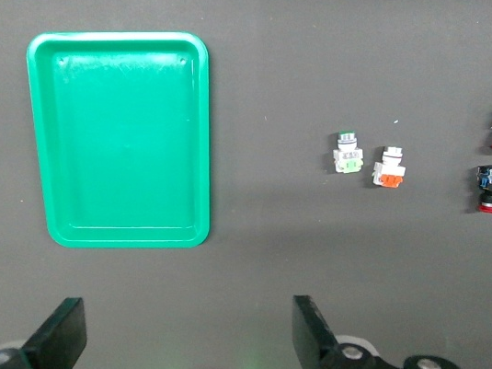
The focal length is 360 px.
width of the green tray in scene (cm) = 26.4
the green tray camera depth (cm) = 55.6
